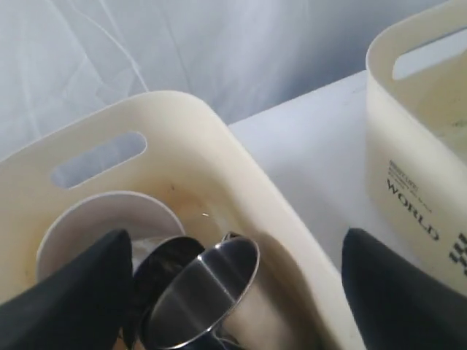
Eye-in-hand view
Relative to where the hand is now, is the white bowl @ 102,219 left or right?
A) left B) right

A

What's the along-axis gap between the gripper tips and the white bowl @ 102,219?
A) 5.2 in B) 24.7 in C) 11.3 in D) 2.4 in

A

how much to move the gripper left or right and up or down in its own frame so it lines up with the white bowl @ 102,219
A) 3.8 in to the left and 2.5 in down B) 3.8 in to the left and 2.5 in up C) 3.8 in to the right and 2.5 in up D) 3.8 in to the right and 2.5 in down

A

